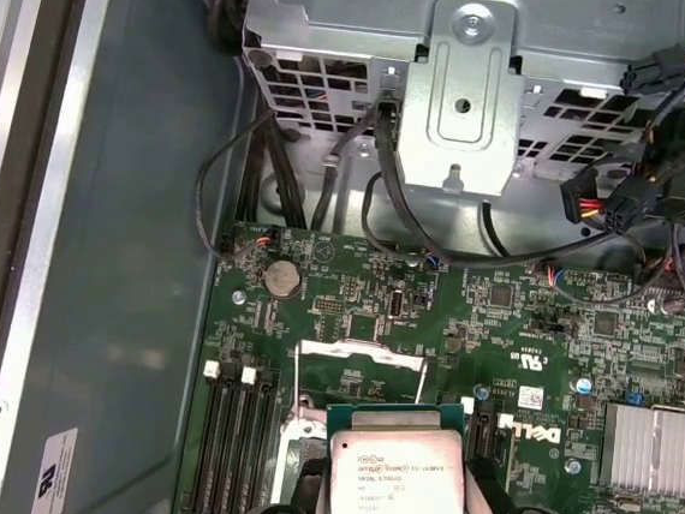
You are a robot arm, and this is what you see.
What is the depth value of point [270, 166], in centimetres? Seen from the camera, point [270, 166] lies at a depth of 29.9 centimetres.
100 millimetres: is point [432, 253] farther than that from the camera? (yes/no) Yes
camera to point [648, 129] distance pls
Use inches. From where the picture was taken, point [648, 129] is about 7.5 inches away.
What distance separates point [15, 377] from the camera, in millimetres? The range from the camera to point [15, 377] is 123 millimetres.
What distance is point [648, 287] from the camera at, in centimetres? Point [648, 287] lies at roughly 25.7 centimetres from the camera.
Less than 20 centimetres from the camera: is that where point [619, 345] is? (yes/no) No
